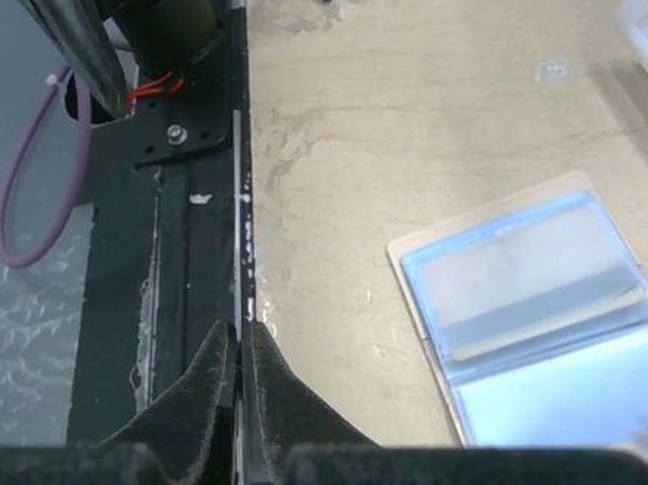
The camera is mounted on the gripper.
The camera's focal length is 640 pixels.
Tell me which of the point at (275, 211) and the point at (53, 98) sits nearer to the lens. The point at (275, 211) sits closer.
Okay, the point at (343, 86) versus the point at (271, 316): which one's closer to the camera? Closer: the point at (271, 316)
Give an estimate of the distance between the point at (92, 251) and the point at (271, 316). About 131 mm apart.
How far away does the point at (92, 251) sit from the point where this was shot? I'd estimate 391 mm.
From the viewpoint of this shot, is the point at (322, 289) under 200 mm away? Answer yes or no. No.
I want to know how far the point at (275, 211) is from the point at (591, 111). About 178 mm.
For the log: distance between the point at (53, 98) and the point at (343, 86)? Around 230 mm, point to point.
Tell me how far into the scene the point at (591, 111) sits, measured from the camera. It's 356 mm away.
